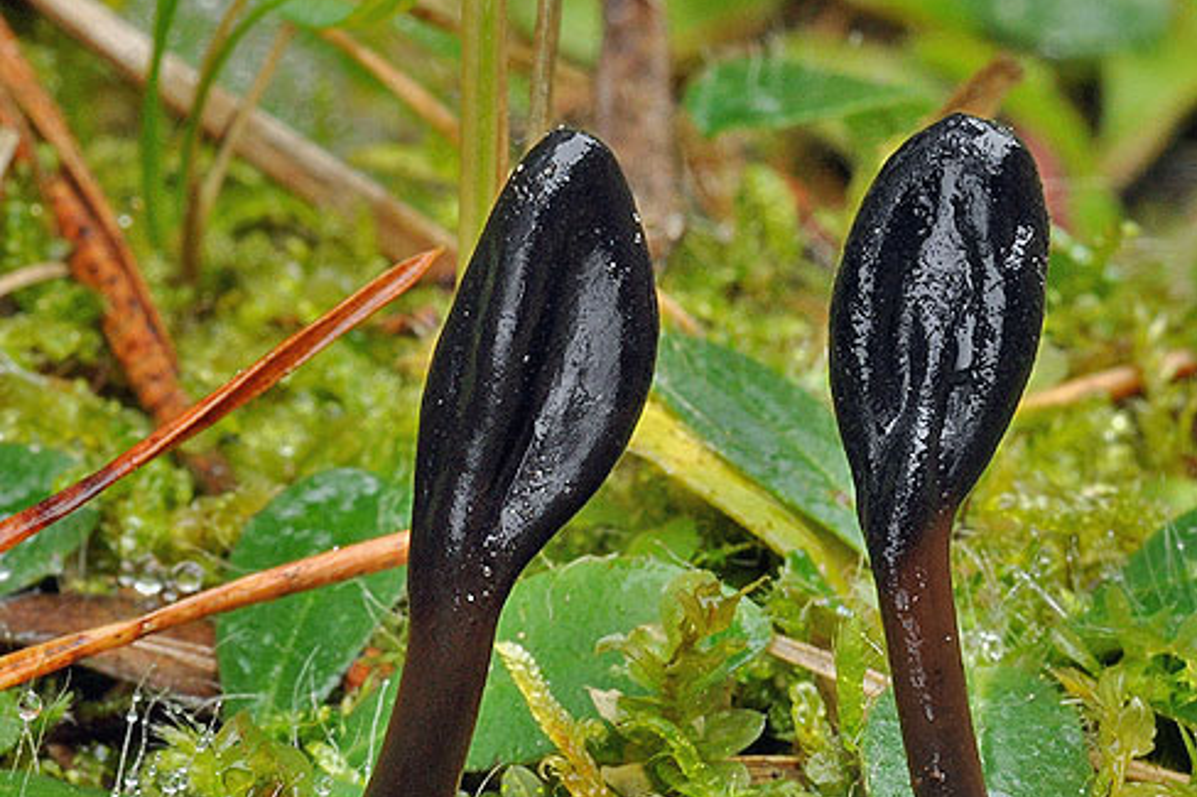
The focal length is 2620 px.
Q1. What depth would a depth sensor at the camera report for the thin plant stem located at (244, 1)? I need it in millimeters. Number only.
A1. 169

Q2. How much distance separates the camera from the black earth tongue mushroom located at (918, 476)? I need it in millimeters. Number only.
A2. 123

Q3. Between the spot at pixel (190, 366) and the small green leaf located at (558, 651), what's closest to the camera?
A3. small green leaf located at (558, 651)

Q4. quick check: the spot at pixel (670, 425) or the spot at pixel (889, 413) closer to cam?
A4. spot at pixel (889, 413)

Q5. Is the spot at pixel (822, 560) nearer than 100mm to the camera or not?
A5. no

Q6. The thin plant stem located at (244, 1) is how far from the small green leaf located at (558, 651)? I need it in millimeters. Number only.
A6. 50

